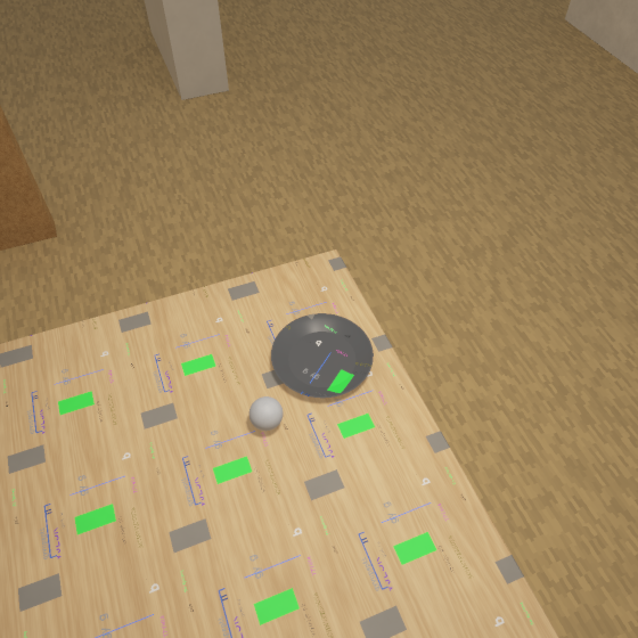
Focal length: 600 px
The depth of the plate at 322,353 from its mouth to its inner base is 1.2 cm.
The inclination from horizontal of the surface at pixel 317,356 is 0 degrees.
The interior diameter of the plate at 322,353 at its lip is 13.6 cm.
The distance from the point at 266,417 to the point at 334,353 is 15.1 cm.
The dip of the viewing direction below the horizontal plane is 52 degrees.
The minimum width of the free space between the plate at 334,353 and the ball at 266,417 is 2.9 cm.
